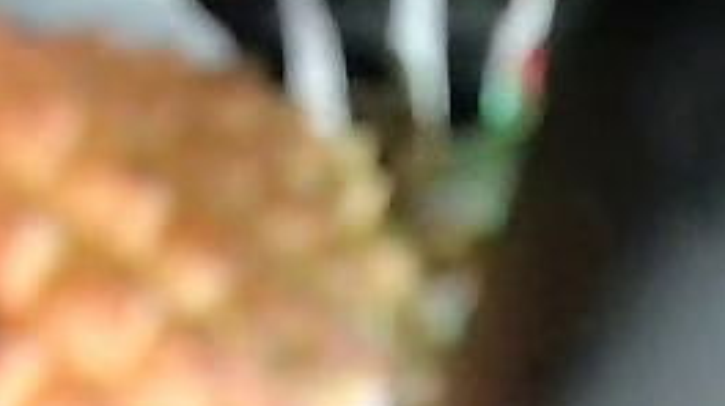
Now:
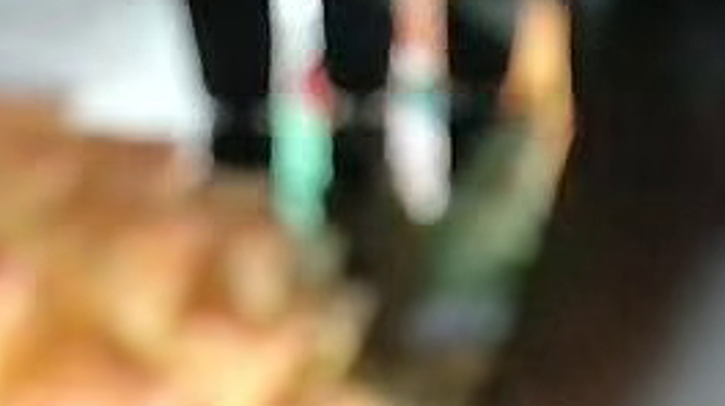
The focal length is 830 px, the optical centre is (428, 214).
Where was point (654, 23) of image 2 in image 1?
on the gripper
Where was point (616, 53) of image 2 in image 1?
on the gripper
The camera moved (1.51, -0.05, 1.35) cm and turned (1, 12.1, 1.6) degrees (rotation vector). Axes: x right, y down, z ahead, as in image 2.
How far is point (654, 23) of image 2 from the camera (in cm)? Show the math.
Match in image 1: it moves with the camera, so can't triangulate
Depth by eye ≈ 5.4 cm
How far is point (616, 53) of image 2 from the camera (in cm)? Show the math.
Match in image 1: it moves with the camera, so can't triangulate
Depth by eye ≈ 5.7 cm
